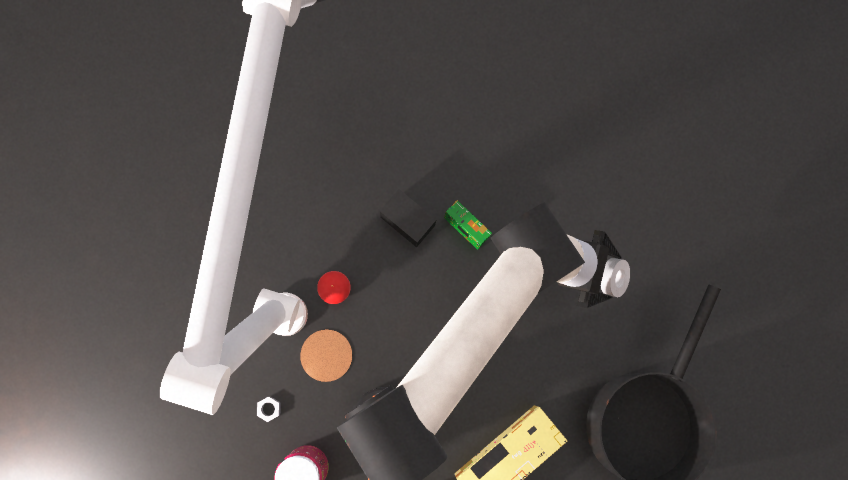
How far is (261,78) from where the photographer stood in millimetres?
1042

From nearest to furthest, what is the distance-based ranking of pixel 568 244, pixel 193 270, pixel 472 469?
pixel 568 244
pixel 472 469
pixel 193 270

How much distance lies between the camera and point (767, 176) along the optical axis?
5.145 ft

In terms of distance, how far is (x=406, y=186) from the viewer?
5.075 ft

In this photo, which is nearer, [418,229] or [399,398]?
[399,398]

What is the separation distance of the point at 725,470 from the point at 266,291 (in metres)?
0.886

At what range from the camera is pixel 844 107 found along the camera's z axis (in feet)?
5.224

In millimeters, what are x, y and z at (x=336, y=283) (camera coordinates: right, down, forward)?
(-157, 78, 1462)

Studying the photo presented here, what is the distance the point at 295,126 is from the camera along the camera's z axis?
61.34 inches

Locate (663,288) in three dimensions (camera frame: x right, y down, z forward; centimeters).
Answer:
(44.9, 9.1, 153.1)

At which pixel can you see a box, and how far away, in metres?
(467, 224), 1.470 metres

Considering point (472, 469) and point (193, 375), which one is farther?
point (472, 469)

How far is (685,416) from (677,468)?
9.5 centimetres

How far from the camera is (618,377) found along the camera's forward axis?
1490 millimetres

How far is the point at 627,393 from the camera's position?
149.7cm

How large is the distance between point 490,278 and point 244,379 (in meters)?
0.589

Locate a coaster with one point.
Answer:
(326, 355)

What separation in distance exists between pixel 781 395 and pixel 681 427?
0.652 feet

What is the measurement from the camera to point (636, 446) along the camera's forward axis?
1.484m
